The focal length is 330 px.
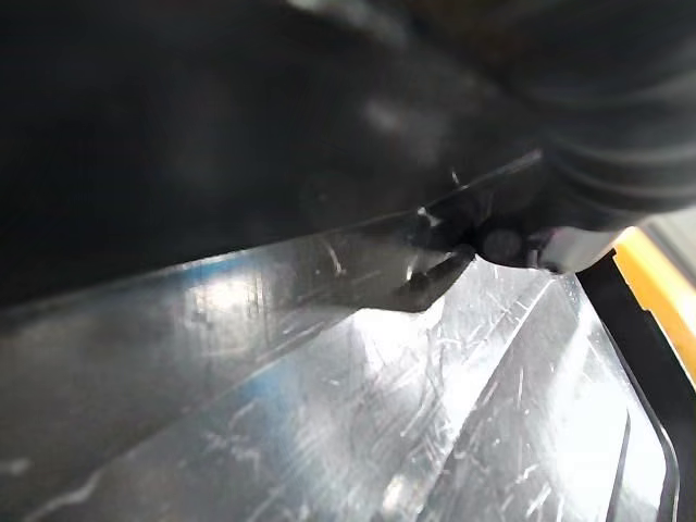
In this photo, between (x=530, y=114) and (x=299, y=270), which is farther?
(x=299, y=270)

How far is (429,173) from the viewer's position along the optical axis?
76 mm

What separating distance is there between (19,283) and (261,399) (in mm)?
43

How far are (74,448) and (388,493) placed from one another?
0.063 meters

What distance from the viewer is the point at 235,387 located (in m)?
0.064

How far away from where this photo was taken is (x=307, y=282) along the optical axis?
0.079m

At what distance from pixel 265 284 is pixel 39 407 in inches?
1.57

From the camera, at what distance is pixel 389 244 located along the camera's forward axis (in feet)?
0.313

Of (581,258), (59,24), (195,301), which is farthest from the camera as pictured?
(581,258)

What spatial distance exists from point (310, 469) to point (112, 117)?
70mm

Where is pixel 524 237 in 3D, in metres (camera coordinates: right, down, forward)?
(0.045, -0.009, 0.088)

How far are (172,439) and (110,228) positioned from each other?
0.036 metres

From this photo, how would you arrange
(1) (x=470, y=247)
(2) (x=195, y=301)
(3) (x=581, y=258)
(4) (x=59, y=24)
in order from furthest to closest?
(1) (x=470, y=247)
(3) (x=581, y=258)
(2) (x=195, y=301)
(4) (x=59, y=24)

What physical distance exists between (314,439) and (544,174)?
7.4 cm

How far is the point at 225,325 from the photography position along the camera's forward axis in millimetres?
65

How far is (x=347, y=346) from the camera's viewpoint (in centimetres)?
8.6

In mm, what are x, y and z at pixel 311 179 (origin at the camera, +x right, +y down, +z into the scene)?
(-9, -19, 66)

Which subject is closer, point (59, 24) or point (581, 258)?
point (59, 24)

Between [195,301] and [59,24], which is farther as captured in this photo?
[195,301]

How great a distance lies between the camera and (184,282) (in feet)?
0.202

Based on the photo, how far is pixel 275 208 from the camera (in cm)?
6.7

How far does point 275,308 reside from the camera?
0.073m

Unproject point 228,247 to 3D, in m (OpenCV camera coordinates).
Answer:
(-0.026, -0.005, 0.067)
